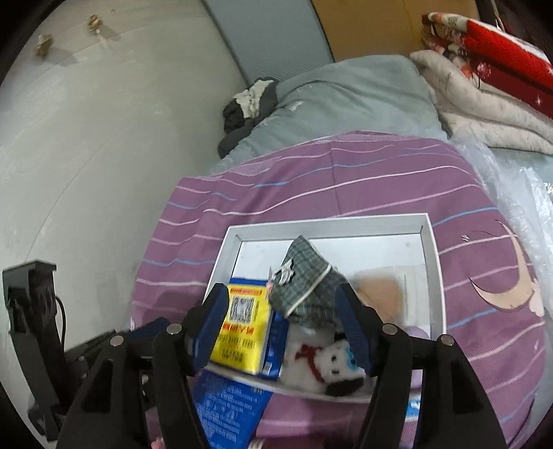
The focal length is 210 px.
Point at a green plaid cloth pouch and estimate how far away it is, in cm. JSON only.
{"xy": [306, 287], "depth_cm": 19.6}
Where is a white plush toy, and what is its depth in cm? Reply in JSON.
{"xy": [325, 363], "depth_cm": 15.8}
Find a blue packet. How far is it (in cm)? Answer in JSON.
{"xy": [228, 404], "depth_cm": 16.5}
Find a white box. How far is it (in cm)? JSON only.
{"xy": [331, 226], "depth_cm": 25.5}
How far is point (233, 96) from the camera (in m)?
0.738
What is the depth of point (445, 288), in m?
0.174
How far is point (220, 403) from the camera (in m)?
0.167
